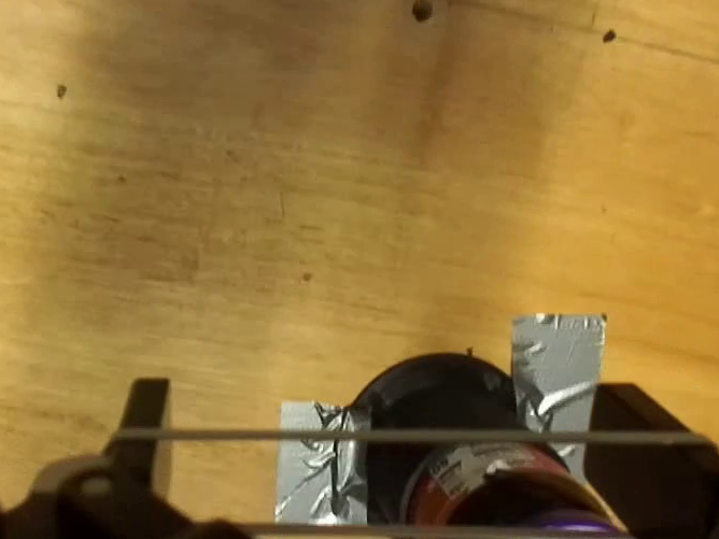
1. So how far away from us is the surface at column 353, row 71 in this picture? No need to be exact.
It's 373 millimeters away.
2. So how far away from us is the surface at column 675, row 213 in this picture? No need to be exact.
It's 425 millimeters away.
3. So how far away from us is the surface at column 5, row 523 in this picture? No need to be exact.
It's 105 millimeters away.
4. So how far away from us is the surface at column 605, row 284 in this picture? No need to be exact.
It's 425 millimeters away.
5. So how far away from us is the surface at column 227, row 250 in this picture? No need to be exact.
It's 376 millimeters away.
6. So how far away from us is the surface at column 670, row 211 in this picture? No need to be exact.
It's 424 millimeters away.
